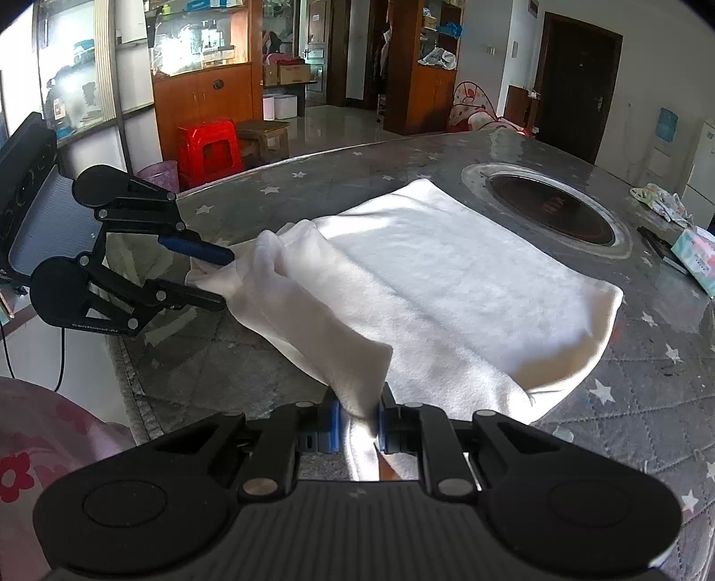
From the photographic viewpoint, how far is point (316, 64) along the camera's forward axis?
380.5cm

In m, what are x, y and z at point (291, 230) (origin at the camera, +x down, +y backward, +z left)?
(-0.066, -0.268, 0.055)

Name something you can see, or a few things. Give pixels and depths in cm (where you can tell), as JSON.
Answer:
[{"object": "pink floral sleeve", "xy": [45, 446]}, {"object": "grey quilted cover", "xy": [627, 380], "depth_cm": 20.2}, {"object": "tissue pack", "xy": [697, 254]}, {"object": "crumpled cloth", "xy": [662, 202]}, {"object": "cream fleece garment", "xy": [446, 277], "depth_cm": 27.3}]

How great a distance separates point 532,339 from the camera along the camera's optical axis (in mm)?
226

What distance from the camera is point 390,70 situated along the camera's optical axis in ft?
9.083

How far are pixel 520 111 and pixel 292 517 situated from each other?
4.208 metres

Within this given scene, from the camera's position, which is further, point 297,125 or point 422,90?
point 297,125

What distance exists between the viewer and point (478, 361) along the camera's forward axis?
185mm

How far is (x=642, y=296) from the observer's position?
0.949 feet

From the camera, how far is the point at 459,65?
287.9cm

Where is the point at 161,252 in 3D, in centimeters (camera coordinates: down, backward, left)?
(-5.8, -28.8, 19.7)

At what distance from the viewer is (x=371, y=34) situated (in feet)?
10.584

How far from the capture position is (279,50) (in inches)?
136.92

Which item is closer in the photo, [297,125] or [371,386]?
[371,386]

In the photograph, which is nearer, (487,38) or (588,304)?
(588,304)

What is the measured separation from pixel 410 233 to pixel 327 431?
0.846 feet

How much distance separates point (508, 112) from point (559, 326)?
12.960 ft

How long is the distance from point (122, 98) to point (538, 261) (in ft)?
6.322
